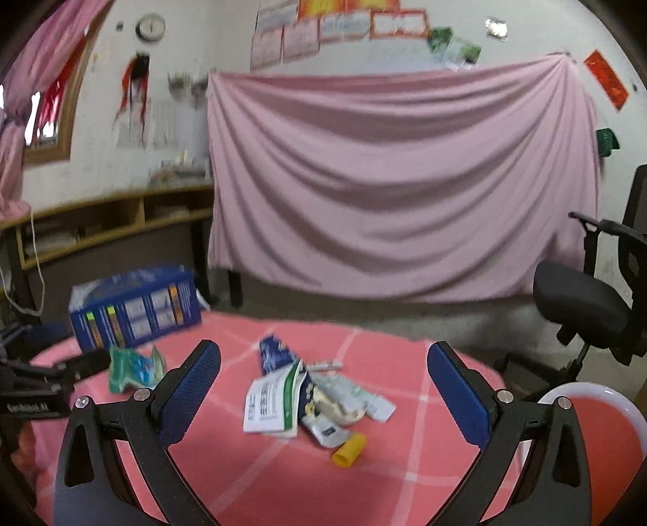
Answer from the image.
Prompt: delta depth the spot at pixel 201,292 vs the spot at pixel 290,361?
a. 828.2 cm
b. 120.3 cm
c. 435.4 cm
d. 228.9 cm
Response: b

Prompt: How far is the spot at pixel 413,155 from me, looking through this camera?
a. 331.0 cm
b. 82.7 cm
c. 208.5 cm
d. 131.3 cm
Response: b

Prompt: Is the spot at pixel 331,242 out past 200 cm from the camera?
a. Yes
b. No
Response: b

